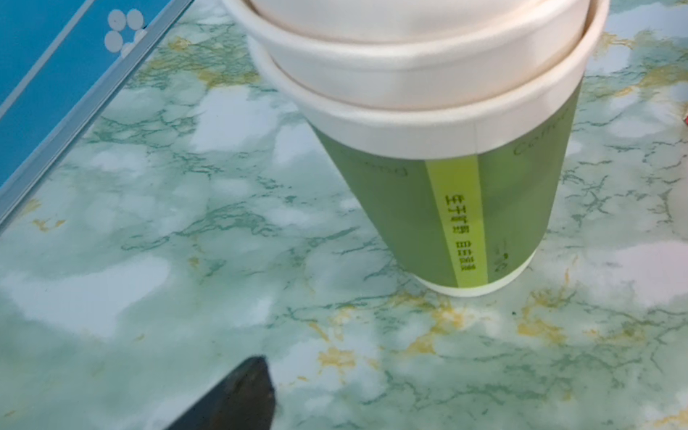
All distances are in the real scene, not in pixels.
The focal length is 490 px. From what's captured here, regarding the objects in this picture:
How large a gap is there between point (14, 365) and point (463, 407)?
160mm

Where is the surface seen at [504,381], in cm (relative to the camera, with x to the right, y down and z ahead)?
(5.5, 5.2, 17.0)

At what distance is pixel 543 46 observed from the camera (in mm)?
84

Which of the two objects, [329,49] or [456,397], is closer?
[329,49]

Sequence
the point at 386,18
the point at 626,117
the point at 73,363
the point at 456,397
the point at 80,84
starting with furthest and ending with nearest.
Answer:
the point at 80,84 > the point at 73,363 > the point at 626,117 > the point at 456,397 > the point at 386,18

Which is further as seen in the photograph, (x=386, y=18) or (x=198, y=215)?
(x=198, y=215)

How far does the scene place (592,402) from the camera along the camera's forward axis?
0.157 meters

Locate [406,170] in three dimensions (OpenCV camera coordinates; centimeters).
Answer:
(1.4, -0.9, 11.0)

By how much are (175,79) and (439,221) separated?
0.709 feet

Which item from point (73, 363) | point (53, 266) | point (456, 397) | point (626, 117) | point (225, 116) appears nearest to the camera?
point (456, 397)

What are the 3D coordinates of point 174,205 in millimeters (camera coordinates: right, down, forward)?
(-69, -7, 252)

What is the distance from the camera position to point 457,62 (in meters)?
0.082

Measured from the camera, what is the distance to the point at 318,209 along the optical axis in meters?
0.228

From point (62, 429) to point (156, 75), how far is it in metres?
0.164

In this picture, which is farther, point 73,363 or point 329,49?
point 73,363

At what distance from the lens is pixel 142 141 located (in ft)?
0.916

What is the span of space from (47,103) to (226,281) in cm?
21.6

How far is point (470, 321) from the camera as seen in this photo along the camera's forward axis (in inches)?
7.22

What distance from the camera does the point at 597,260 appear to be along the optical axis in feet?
0.582

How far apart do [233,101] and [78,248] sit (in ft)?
0.276

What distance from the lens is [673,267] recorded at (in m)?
0.166

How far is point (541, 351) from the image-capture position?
0.170m

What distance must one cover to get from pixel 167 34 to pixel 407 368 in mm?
242
